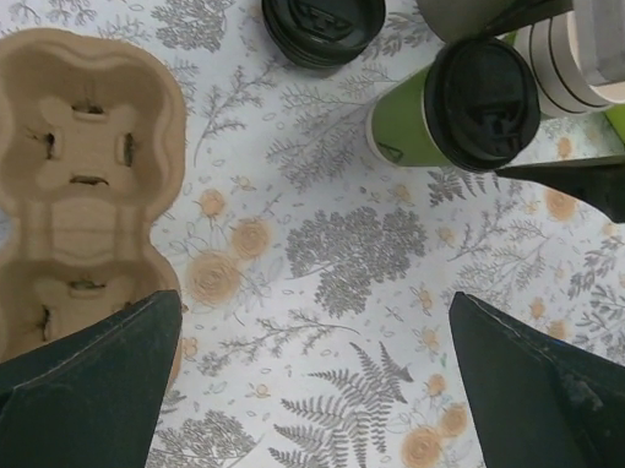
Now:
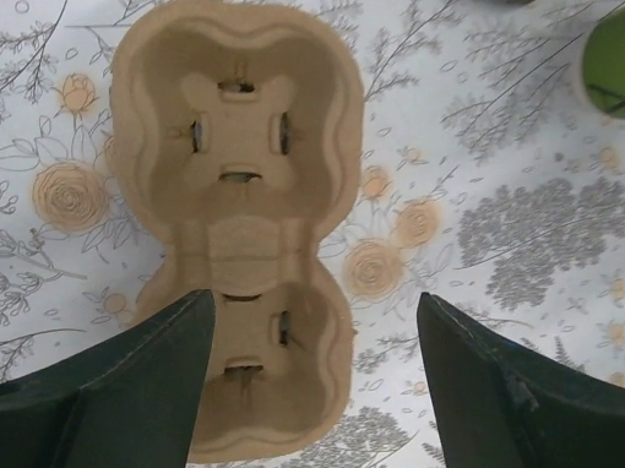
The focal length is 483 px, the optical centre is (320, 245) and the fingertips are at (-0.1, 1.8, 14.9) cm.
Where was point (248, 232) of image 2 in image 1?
[88, 209]
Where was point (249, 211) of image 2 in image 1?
[91, 196]
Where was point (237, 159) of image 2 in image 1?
[86, 167]
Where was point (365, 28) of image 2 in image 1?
[201, 84]
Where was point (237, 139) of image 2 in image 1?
[86, 150]
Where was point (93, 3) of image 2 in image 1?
out of view
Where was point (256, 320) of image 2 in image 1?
[100, 309]
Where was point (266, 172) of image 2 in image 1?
[112, 178]
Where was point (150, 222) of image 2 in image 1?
out of view
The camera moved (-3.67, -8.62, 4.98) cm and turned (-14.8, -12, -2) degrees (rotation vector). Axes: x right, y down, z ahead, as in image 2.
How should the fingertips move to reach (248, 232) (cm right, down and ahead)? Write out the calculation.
In image 1: (88, 209)
Lens distortion: small
Without the rotation = (88, 209) rotated by (14.8, 12, 2) degrees = (198, 79)
Disparity in y = 79 - 232 = -153 px
Pixels from centre = 79 - 245 = -166 px
Depth = (focal length × move down - pixels from centre × move ahead) / disparity = (483 × (-8.62) - (-166) × 4.98) / (-153) = (-4163.46 - (-826.68)) / (-153) = -3336.78 / (-153) = 21.8 cm
Right of the camera = (x - centre x) × depth / focal length = (248 - 320) × 21.8 / 483 = -3.2 cm
Down from the camera = (y - centre y) × depth / focal length = (232 - 245) × 21.8 / 483 = -0.6 cm
From the fingertips = (right, down, depth) - fingertips = (-3.2, -0.6, 21.8) - (-0.1, 1.8, 14.9) = (-3.1, -2.4, 6.9) cm
Is that point where the fingertips would close? no
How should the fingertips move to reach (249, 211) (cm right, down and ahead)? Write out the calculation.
In image 1: (91, 196)
Lens distortion: small
Without the rotation = (91, 196) rotated by (14.8, 12, 2) degrees = (200, 66)
Disparity in y = 66 - 211 = -145 px
Pixels from centre = 66 - 245 = -179 px
Depth = (focal length × move down - pixels from centre × move ahead) / disparity = (483 × (-8.62) - (-179) × 4.98) / (-145) = (-4163.46 - (-891.42)) / (-145) = -3272.04 / (-145) = 22.6 cm
Right of the camera = (x - centre x) × depth / focal length = (249 - 320) × 22.6 / 483 = -3.3 cm
Down from the camera = (y - centre y) × depth / focal length = (211 - 245) × 22.6 / 483 = -1.6 cm
From the fingertips = (right, down, depth) - fingertips = (-3.3, -1.6, 22.6) - (-0.1, 1.8, 14.9) = (-3.2, -3.4, 7.7) cm
Is that point where the fingertips would close? no
